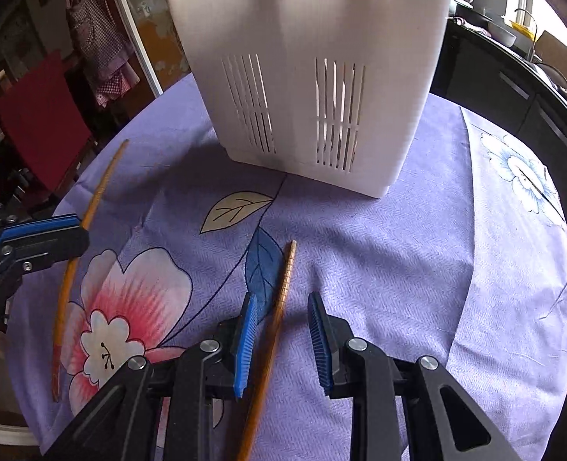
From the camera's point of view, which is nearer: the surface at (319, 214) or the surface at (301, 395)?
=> the surface at (301, 395)
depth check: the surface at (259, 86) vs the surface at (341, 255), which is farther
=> the surface at (341, 255)
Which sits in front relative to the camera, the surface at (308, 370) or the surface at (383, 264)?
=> the surface at (308, 370)
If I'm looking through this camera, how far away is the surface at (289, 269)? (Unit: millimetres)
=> 139 millimeters
